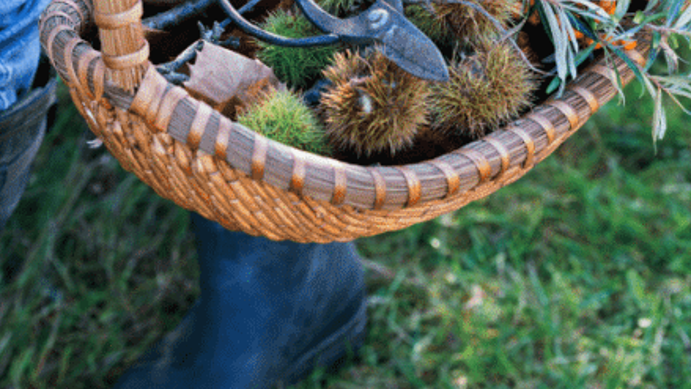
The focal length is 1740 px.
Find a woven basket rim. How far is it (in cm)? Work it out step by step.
Position in the image: (304, 163)
Opposite edges: (43, 32), (575, 129)
Apparent size = √((575 - 43)² + (129 - 32)²) = 541 px
Actual size ≈ 27.4 cm
Depth = focal length × actual size / apparent size = 1740 × 27.4 / 541 = 88.1 cm
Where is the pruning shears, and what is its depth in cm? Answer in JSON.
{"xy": [334, 27], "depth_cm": 92.8}
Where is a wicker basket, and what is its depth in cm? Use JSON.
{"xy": [114, 2], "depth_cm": 85.7}
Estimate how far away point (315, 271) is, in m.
1.14
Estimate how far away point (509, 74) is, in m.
0.94
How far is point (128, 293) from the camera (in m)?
1.22
